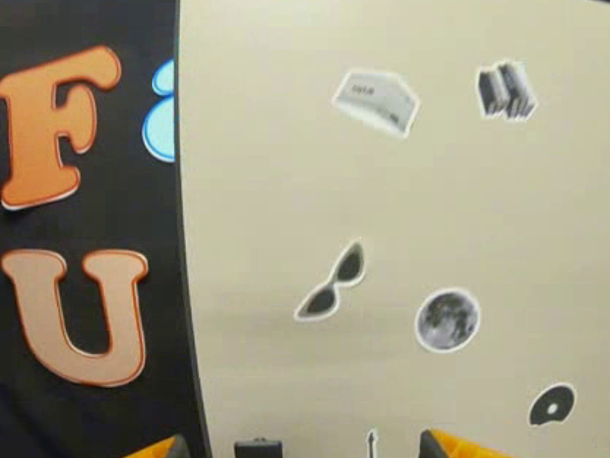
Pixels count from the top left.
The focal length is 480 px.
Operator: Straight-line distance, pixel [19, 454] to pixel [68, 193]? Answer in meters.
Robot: 0.567 m
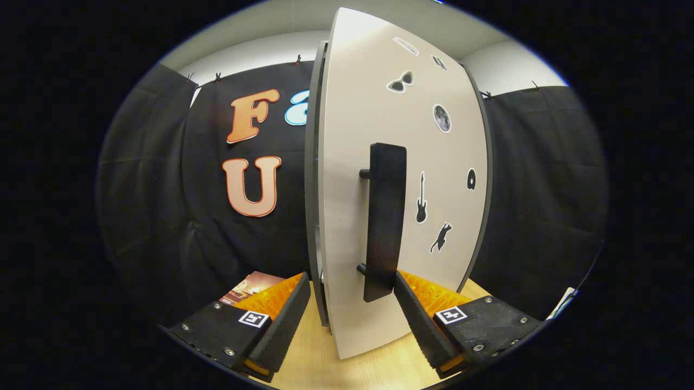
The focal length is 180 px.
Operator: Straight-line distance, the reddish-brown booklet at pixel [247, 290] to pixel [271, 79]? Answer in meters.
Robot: 0.922 m
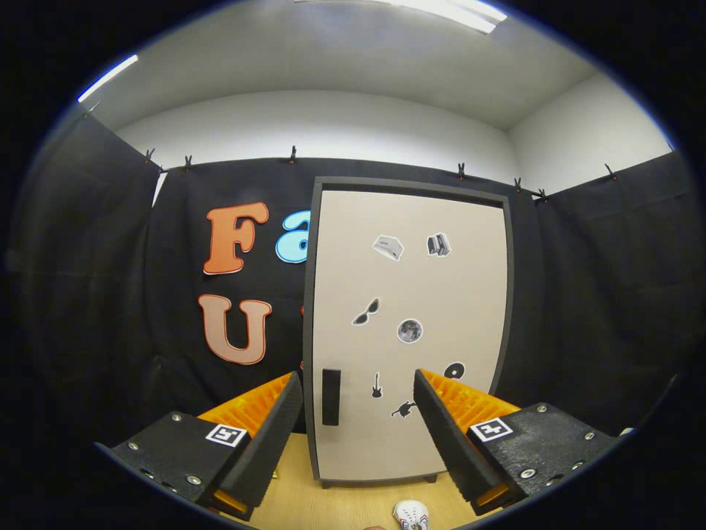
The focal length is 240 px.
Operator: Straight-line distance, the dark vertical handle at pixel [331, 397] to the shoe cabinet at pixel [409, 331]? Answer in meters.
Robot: 0.174 m
